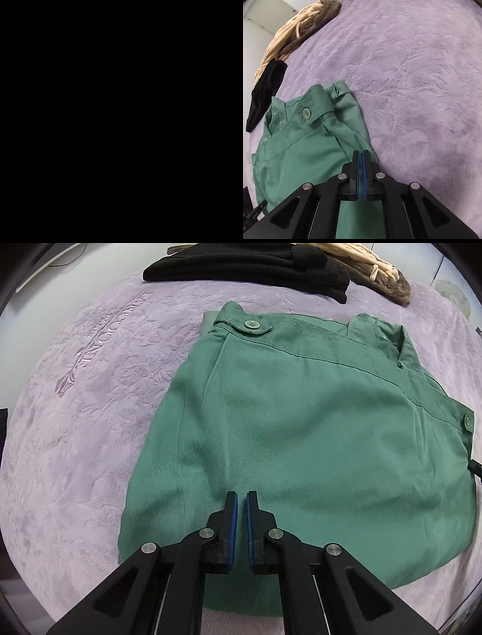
the lilac plush blanket @ [90, 412] depth value (m) ... 0.155
measured depth of the surface at [145, 504] (m) ... 0.101
Euclidean distance the lilac plush blanket @ [90, 412] to the green cotton twill shorts @ [295, 423] (m) ... 0.214
depth of the surface at [242, 330] (m) ... 0.148
lens-to-green cotton twill shorts @ [295, 423] distance (m) ... 0.133
